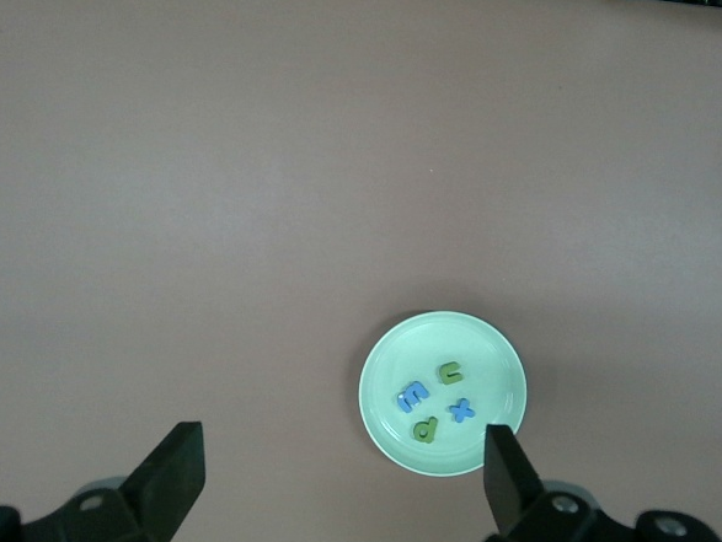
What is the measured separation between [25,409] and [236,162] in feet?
1.323

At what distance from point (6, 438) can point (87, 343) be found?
15.6 cm

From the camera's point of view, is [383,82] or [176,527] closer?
[176,527]

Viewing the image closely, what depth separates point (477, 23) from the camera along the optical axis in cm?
57.7

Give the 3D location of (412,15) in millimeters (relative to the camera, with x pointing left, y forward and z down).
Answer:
(-63, 577, -312)

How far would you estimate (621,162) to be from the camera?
58.1 cm

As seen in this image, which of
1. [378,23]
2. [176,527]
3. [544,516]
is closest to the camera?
[544,516]

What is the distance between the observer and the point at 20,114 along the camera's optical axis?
584mm

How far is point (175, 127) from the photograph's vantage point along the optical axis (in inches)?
22.96

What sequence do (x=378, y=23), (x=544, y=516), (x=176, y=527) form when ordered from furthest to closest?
(x=378, y=23) > (x=176, y=527) > (x=544, y=516)

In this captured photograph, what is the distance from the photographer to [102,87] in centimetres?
58.2

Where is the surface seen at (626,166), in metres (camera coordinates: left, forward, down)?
(-0.331, 0.581, -0.130)

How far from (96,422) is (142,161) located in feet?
1.074

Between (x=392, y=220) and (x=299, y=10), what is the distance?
0.279 metres

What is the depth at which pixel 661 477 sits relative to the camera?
0.594 meters

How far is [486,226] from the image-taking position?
1.920 feet

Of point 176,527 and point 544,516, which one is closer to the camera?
point 544,516

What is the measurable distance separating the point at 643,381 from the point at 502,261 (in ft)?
0.783

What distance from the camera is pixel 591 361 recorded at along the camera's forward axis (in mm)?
590

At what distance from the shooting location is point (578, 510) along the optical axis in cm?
10.0

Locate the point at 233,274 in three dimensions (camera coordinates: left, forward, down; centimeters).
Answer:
(15.7, 58.9, 0.5)

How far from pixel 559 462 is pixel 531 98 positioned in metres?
0.458

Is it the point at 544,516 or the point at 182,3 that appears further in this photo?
the point at 182,3
